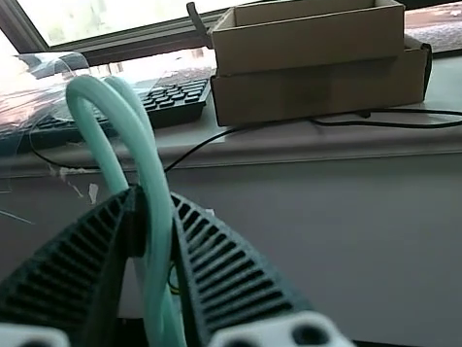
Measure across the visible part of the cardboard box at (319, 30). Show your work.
Physical size: about 14.7 cm
Edge pixels: (214, 43), (403, 21)
Apparent size = sqrt((403 - 214)^2 + (43 - 21)^2) = 190 px
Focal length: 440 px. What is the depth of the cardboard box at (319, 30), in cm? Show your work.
Distance = focal length * physical size / apparent size = 440 * 14.7 / 190 = 34.0 cm
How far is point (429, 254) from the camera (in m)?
0.394
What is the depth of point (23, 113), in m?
0.529
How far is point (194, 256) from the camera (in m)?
0.102
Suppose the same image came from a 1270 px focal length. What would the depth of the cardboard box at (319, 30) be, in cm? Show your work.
Distance = focal length * physical size / apparent size = 1270 * 14.7 / 190 = 98.3 cm
